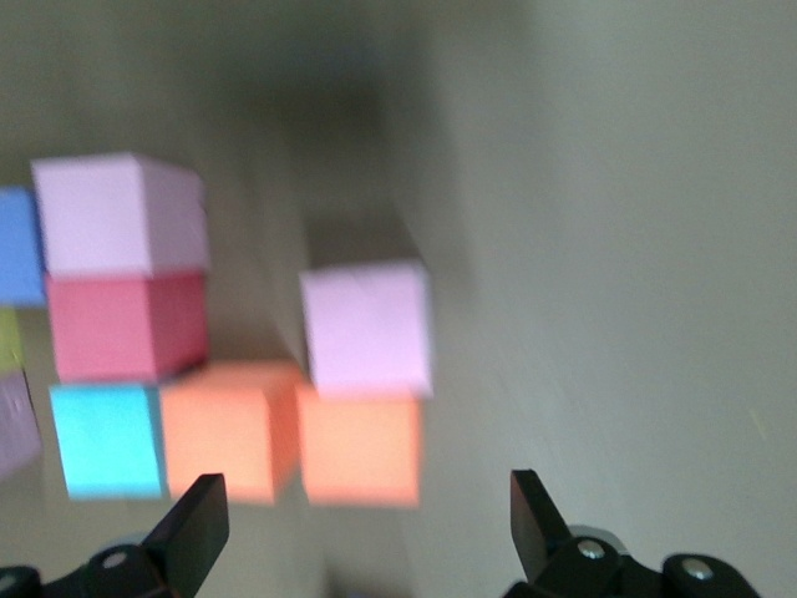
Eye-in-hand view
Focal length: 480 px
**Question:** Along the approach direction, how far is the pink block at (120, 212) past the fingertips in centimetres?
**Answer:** Estimated 10.0 centimetres.

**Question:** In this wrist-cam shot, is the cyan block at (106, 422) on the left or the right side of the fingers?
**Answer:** Left, as far as I can tell.

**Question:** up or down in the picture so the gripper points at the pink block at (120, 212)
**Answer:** Up, toward the pink block at (120, 212).

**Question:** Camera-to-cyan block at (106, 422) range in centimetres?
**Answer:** Looks like 26.4 centimetres.

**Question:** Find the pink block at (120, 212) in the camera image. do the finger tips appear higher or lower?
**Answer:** The finger tips are lower in the camera image.

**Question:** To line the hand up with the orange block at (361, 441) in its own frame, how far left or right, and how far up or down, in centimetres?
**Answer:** Go 0.9 centimetres to the left and 2.4 centimetres down.

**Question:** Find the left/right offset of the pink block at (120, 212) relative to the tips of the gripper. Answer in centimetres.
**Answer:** Best guess: 13.6 centimetres to the left.

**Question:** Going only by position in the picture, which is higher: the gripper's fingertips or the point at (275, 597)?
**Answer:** In the picture, the gripper's fingertips appear higher than the point at (275, 597).

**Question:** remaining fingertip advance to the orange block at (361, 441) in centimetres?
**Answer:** 8.5 centimetres ahead.

